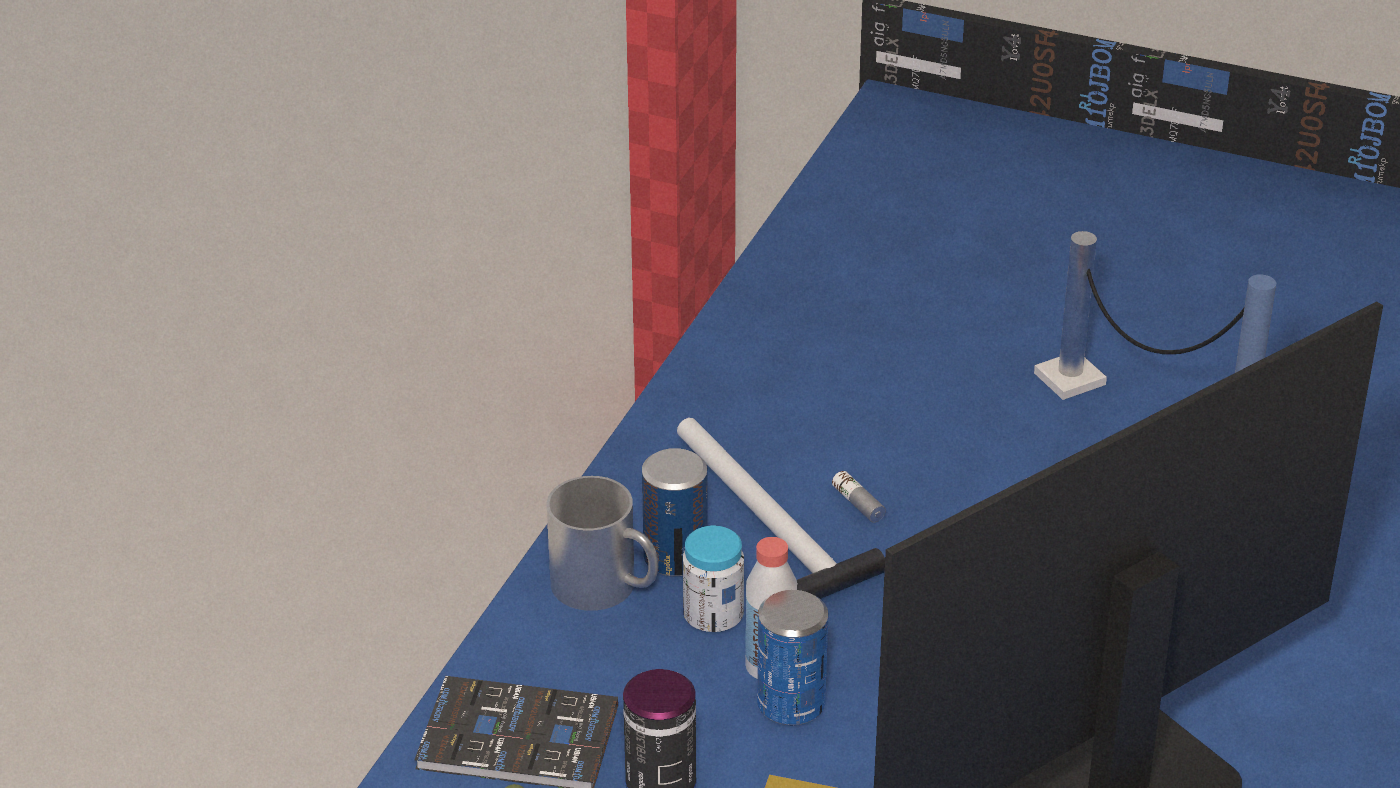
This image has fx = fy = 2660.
The range from the camera to the can at pixel (673,504) is 2.7 metres.
From the camera's viewpoint, the closer of the mug at pixel (594,543) and point (574,467) is the mug at pixel (594,543).
The direct distance between point (1134,507) and the book at pixel (517,733) works out to 0.6 metres.
From the camera's viewpoint, the farther of point (1134,507) and point (249,404) is point (249,404).
The distance between the lens and point (1198,673) is 2.5 metres.
Between the book at pixel (517,733) and point (1089,451), the one more in the foreground is point (1089,451).
The z-distance from the camera to point (775,167) is 4.9 metres.
distance from point (249,404) to the can at pixel (673,504) is roughly 1.8 metres
